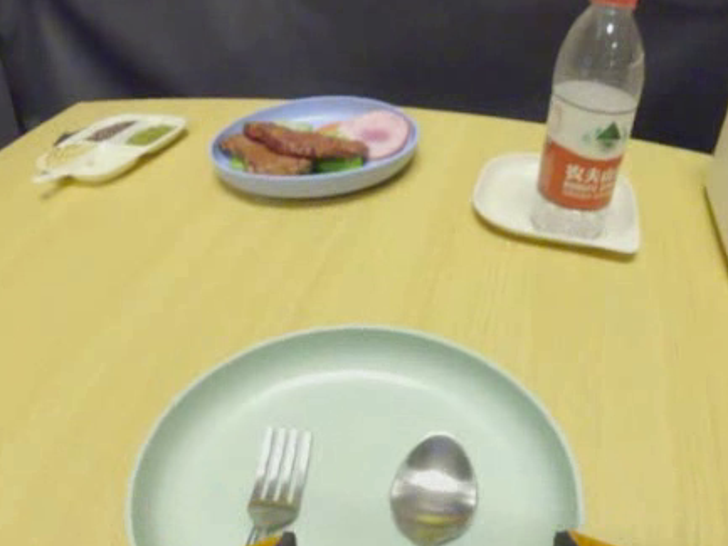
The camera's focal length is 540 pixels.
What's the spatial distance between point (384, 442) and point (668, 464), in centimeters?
15.2 cm

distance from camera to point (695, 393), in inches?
10.7 in

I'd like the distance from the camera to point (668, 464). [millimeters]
235 mm

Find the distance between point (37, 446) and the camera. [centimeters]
26.2 cm

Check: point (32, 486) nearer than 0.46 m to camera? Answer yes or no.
yes

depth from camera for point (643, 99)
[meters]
0.628 m

